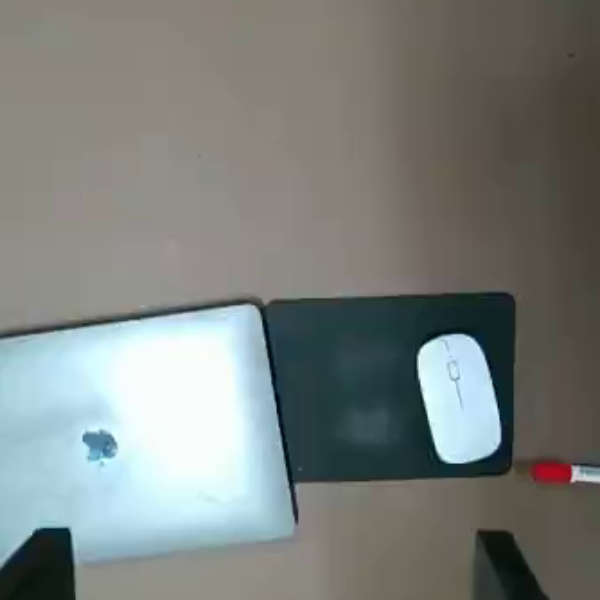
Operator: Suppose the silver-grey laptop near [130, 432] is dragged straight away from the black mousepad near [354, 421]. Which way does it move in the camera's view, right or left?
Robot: Left
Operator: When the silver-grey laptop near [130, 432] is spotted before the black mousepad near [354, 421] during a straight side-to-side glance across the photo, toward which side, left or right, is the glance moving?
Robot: Right
